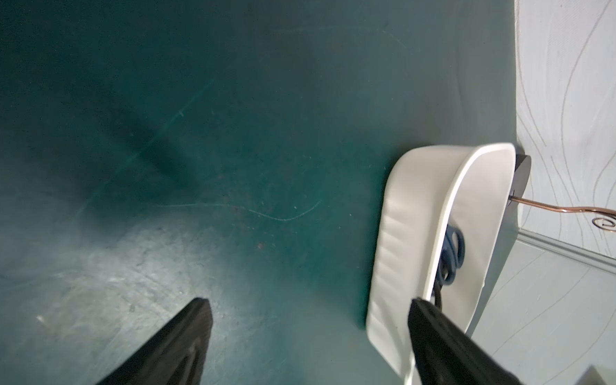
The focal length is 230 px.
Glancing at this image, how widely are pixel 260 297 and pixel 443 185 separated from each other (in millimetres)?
160

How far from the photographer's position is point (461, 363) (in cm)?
6.5

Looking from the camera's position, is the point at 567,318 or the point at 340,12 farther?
the point at 567,318

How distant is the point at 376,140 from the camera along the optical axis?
7.91 inches

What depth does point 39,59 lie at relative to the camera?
8.1 centimetres

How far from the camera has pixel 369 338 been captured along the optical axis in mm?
262

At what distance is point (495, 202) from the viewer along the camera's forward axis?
0.928 feet

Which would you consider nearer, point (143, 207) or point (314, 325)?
point (143, 207)

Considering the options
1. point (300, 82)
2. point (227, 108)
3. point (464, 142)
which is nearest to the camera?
point (227, 108)

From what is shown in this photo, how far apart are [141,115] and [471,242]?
37.1 cm

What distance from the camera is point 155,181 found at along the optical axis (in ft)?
0.368

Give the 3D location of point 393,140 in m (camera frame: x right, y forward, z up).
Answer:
(0.080, 0.215, 0.046)

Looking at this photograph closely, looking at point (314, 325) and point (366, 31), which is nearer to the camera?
point (366, 31)

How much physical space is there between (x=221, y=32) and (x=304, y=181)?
0.310 feet

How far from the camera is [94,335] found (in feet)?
0.379

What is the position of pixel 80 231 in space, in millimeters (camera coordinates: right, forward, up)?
(-97, 101, -15)

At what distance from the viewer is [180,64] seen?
10.5 centimetres

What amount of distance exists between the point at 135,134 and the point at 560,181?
753 mm

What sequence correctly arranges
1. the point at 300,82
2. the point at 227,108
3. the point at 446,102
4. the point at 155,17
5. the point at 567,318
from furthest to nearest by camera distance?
the point at 567,318
the point at 446,102
the point at 300,82
the point at 227,108
the point at 155,17

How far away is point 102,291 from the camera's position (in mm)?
112

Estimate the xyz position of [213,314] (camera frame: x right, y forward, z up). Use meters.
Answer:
(-0.060, 0.152, -0.073)

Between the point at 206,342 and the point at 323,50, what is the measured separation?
0.159 metres

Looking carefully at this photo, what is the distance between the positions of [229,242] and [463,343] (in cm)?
12.1
